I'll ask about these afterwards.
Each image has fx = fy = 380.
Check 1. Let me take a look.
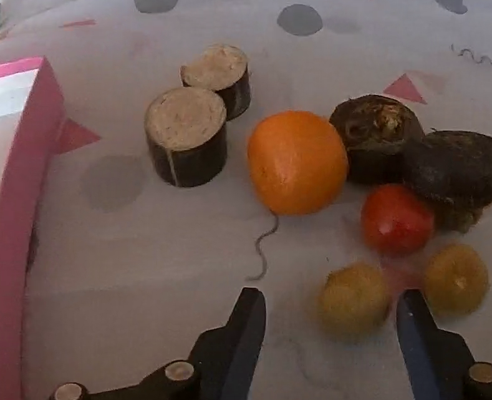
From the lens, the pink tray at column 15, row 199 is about 133 mm away.
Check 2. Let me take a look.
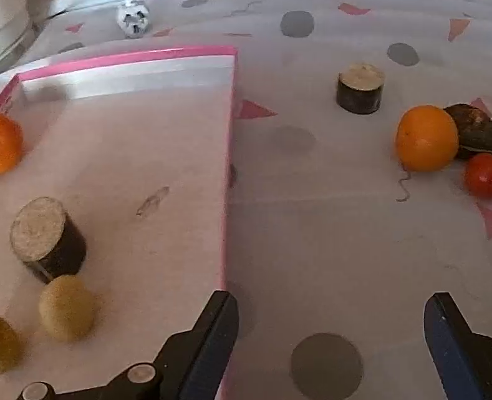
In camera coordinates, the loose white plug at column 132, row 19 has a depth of 333 mm.
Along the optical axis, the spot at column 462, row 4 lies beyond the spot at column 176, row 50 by 122 mm.
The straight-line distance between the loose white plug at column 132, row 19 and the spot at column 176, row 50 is 122 mm.
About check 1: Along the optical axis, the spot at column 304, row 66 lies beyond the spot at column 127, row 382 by 91 mm.
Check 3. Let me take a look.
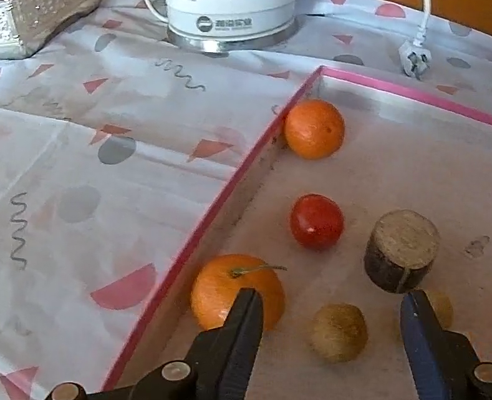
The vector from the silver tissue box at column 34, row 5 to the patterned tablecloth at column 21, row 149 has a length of 239 mm.
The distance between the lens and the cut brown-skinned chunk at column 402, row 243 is 172 mm.
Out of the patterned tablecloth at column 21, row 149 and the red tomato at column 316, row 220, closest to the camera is the red tomato.
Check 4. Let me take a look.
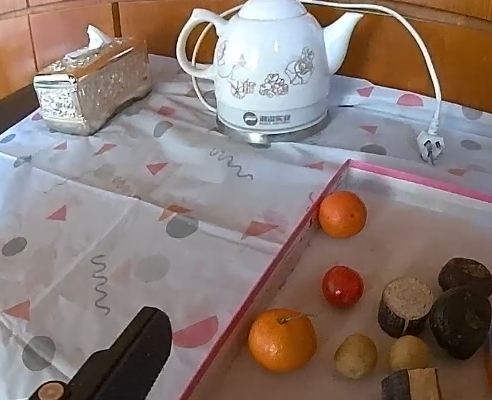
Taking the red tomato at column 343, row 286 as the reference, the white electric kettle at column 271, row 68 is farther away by 163 mm.
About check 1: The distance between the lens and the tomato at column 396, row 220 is 130 mm.
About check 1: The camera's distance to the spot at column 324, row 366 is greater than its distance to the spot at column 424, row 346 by 38 mm.
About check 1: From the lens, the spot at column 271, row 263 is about 142 mm away.
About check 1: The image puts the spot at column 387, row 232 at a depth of 131 mm.
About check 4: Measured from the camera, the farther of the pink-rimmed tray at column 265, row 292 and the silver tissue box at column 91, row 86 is the silver tissue box.
